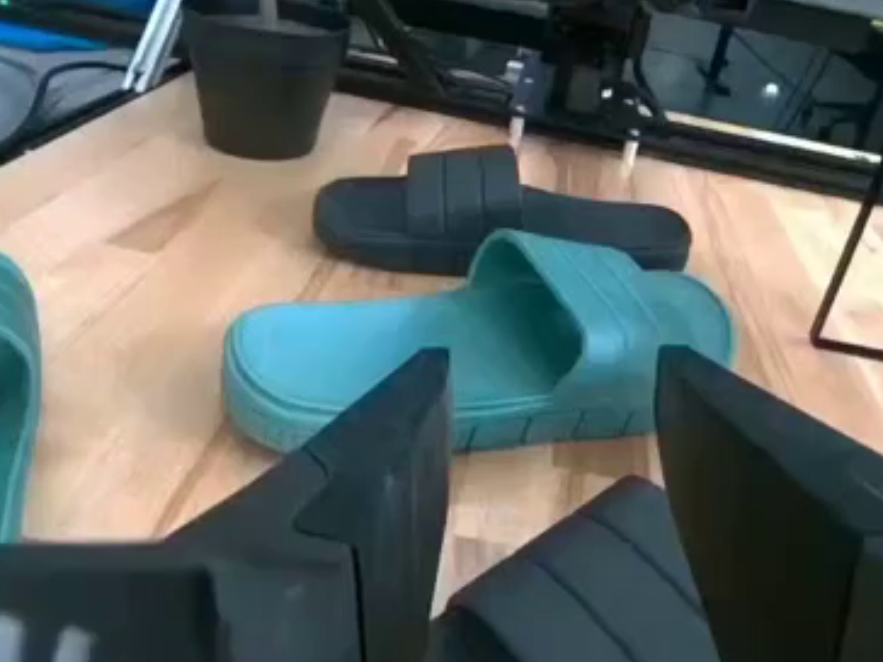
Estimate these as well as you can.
<question>Using column numbers that increase to the right, is the column of the teal slide at pixel column 542, row 386 the smaller number compared with the black slide at pixel column 408, row 221?</question>
<answer>no</answer>
<question>After turning the image 90 degrees clockwise, is the black slide at pixel column 408, row 221 below or above the teal slide at pixel column 542, row 386?</question>
<answer>above</answer>
<question>If the photo were read like a map with north at the top, which of the teal slide at pixel column 542, row 386 or the black slide at pixel column 408, row 221 would be further north?</question>
<answer>the black slide</answer>
